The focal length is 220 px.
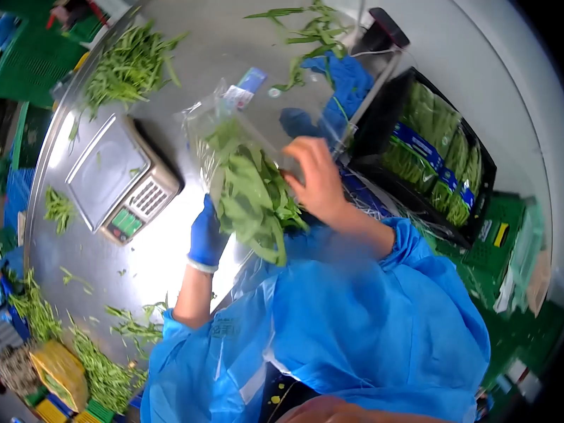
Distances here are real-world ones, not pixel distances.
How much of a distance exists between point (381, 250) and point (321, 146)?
20.3cm

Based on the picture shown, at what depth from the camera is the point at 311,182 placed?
0.319 metres

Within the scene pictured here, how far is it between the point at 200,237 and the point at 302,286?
204mm

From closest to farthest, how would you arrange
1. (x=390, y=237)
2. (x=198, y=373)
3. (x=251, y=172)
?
(x=198, y=373), (x=251, y=172), (x=390, y=237)

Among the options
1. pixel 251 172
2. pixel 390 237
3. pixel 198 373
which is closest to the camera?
pixel 198 373

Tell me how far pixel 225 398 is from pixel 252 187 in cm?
26.4

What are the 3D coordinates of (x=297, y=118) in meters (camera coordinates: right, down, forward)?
(0.051, -0.274, 0.603)

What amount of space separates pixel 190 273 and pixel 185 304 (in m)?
0.068

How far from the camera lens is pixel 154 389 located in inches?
6.48

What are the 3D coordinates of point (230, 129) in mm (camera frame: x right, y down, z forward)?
(-112, -186, 456)

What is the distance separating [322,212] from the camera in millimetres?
352

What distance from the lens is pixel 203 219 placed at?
0.372 m

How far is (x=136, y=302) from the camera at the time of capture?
0.699 m

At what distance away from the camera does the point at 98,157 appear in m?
0.501

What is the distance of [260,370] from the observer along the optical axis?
0.529ft

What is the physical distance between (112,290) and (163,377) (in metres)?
0.777

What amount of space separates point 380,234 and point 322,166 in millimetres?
161

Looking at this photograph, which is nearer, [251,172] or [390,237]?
[251,172]

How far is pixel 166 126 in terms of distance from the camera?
0.596m

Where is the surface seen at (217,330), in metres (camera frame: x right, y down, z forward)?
(-0.082, 0.160, 0.250)

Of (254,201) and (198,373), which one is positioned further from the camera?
(254,201)

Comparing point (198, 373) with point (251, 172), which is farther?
point (251, 172)

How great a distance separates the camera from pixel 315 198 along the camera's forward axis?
33.5 cm
